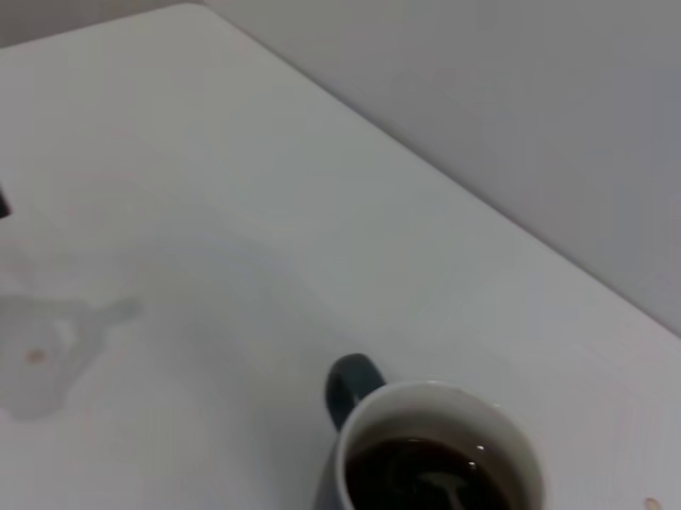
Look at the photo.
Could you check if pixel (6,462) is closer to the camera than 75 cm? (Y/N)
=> Y.
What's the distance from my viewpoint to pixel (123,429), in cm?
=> ~32.7 cm.
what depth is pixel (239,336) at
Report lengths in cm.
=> ~37.3 cm.
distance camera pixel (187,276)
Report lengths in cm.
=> ~40.1 cm.
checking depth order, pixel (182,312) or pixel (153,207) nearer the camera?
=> Pixel (182,312).
